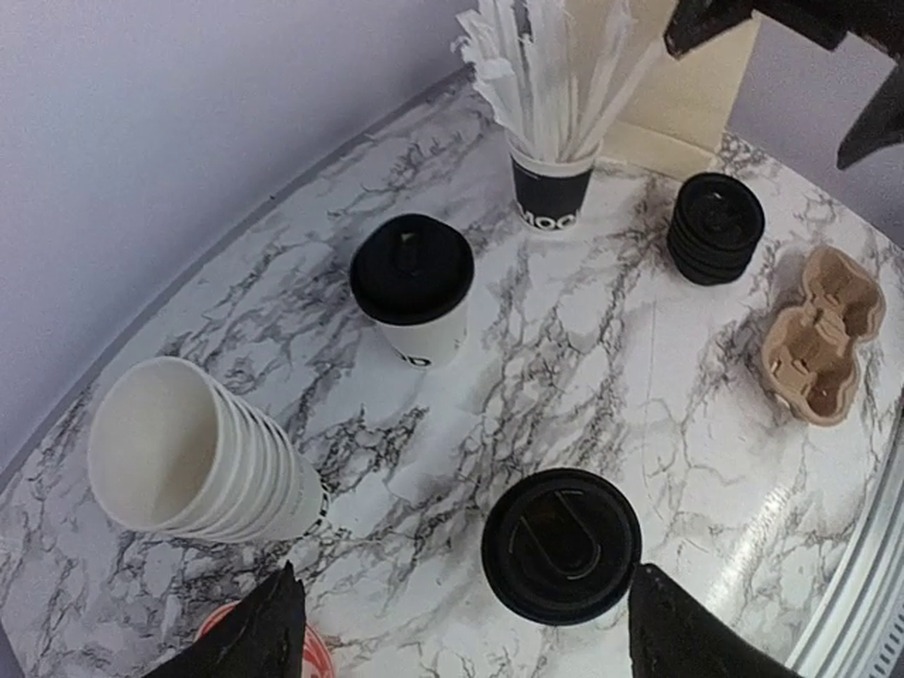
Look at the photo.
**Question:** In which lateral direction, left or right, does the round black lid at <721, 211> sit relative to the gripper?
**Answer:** Right

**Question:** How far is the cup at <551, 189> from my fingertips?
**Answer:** 377 millimetres

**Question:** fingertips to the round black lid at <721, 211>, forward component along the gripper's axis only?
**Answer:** 358 millimetres

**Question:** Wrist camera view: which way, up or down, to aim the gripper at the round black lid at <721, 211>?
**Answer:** Up

